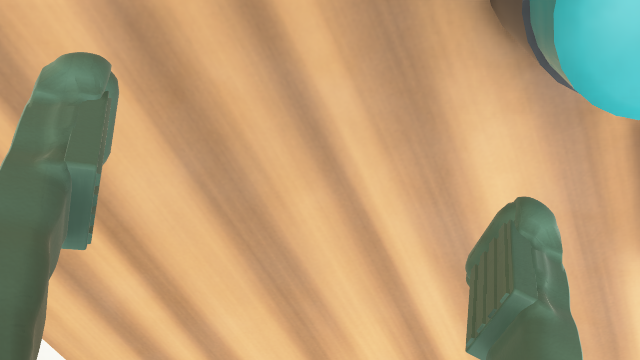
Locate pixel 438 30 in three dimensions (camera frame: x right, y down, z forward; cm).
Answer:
(4.3, -5.4, 18.2)

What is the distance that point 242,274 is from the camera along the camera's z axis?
249 mm

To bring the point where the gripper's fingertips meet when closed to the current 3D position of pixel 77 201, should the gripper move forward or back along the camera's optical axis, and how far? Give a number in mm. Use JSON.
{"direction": "back", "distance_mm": 41}

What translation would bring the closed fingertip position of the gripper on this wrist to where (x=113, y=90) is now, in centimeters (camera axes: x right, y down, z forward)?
(-4.5, -1.9, -2.0)

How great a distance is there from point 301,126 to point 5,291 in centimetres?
14.6

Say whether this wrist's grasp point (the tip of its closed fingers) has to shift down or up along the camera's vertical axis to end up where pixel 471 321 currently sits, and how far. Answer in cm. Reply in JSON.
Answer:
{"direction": "down", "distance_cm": 3.5}

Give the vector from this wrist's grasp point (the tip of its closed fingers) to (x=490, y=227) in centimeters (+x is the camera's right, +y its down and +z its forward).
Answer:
(4.8, 1.4, 0.1)

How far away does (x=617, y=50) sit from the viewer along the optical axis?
0.122m

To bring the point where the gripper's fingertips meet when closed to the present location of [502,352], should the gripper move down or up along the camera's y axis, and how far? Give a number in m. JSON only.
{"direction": "down", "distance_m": 0.038}

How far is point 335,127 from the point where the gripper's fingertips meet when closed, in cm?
7.1

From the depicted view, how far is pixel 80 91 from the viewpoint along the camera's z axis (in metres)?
0.107

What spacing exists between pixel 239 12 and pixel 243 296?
142 millimetres

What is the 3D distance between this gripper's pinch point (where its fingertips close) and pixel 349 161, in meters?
0.078

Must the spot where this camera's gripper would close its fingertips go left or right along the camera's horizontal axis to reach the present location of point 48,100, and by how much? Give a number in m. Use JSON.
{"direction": "left", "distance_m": 0.054}

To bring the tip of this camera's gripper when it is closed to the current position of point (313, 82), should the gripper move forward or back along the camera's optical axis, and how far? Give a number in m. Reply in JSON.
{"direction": "forward", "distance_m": 0.058}

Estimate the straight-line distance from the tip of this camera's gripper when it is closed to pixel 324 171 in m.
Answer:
0.080

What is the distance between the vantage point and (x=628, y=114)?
0.134 metres

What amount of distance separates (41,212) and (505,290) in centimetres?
9.0

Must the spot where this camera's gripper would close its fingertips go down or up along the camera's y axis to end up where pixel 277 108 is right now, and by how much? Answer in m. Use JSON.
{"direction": "up", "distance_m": 0.027}

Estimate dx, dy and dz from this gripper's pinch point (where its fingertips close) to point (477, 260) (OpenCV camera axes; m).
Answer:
(0.046, 0.024, 0.003)
